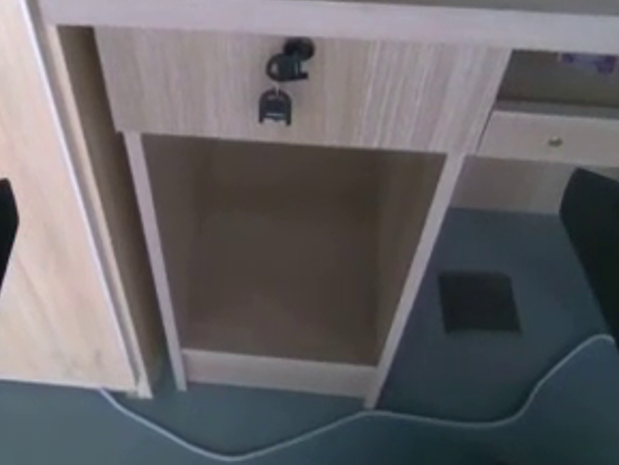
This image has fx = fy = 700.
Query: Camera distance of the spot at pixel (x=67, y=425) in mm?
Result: around 961 mm
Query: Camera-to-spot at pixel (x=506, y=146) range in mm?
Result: around 584 mm
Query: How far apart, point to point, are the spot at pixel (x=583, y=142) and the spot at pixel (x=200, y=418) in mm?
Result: around 641 mm
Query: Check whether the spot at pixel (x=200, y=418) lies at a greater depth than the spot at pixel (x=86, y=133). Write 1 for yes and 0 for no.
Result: 1
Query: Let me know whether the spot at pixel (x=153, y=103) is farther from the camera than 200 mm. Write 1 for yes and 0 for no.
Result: 1
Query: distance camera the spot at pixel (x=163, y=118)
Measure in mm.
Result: around 557 mm
